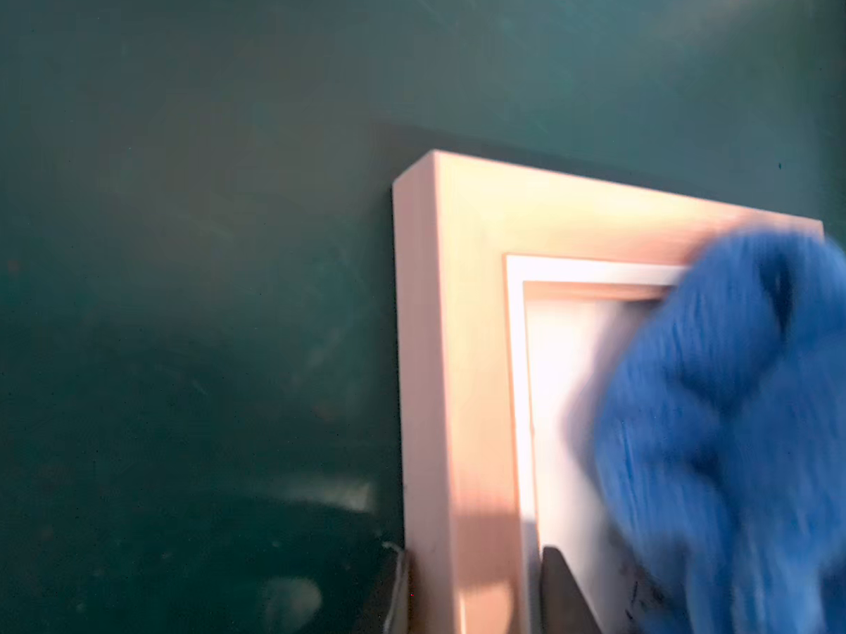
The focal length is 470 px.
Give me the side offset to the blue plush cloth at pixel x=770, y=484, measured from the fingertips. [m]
Maybe 0.057 m right.
